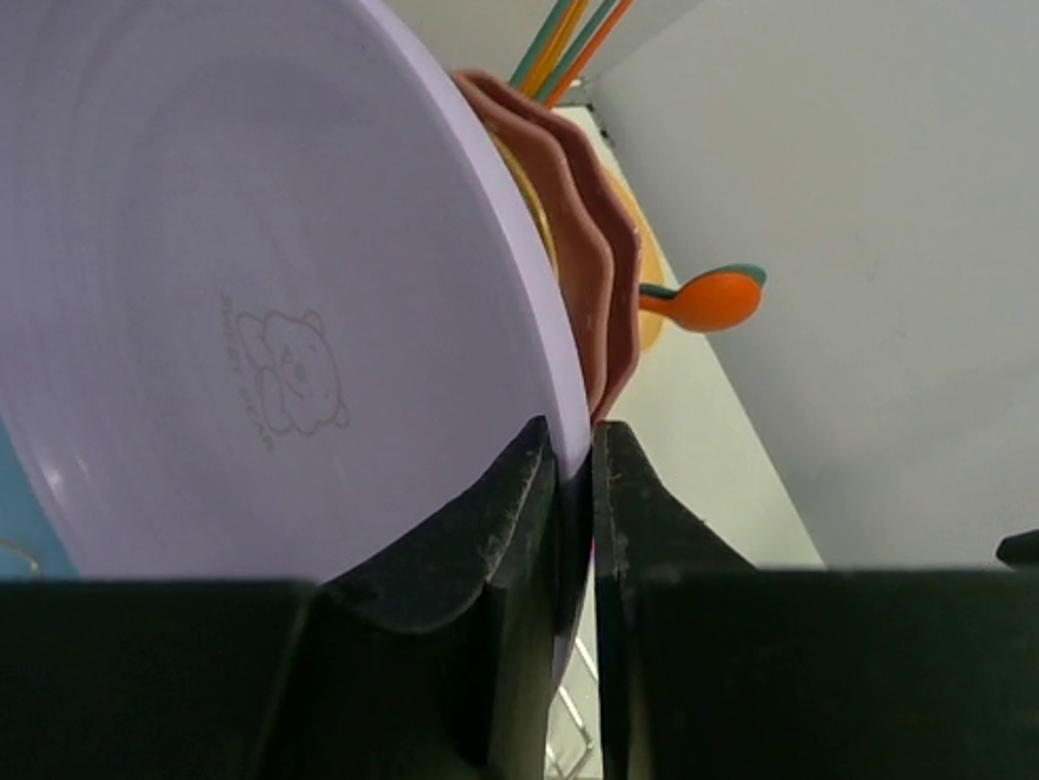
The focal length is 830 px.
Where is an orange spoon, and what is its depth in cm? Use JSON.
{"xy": [709, 298], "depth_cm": 39.4}
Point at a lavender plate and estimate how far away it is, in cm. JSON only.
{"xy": [220, 243], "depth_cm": 19.7}
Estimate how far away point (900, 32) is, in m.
0.699
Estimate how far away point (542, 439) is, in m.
0.128
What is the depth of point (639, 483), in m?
0.108
